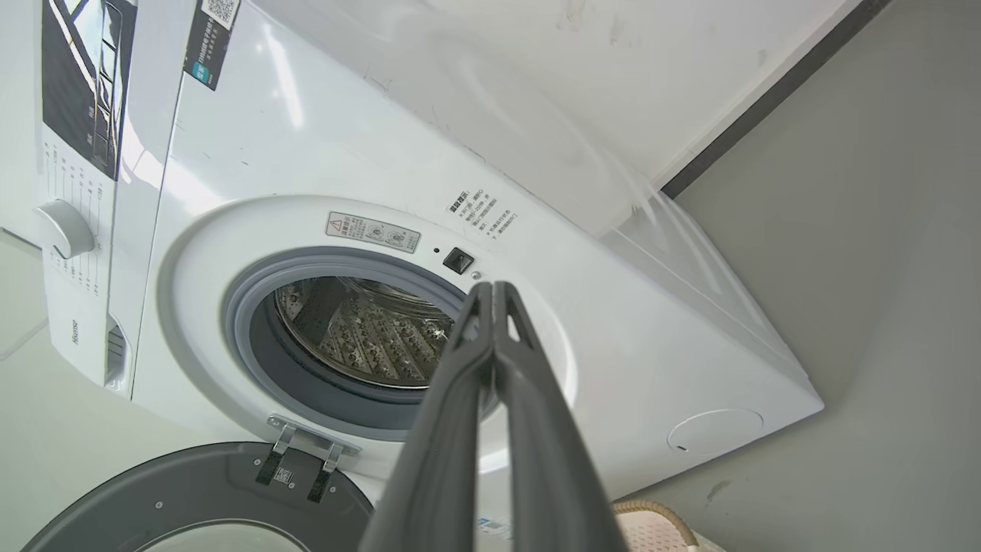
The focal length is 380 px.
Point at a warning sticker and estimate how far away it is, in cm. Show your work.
Position in the image: (352, 227)
Edges: (327, 222), (417, 242)
Size in the image = √((417 - 327)² + (242 - 222)²) = 92 px
Real size ≈ 8.2 cm
Depth = focal length × real size / size in the image = 380 × 8.2 / 92 = 33.9 cm
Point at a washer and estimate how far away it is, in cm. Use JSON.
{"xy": [332, 175], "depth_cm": 28.8}
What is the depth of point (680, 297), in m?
0.349
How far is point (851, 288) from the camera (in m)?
0.493
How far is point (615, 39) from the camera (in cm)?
73.0
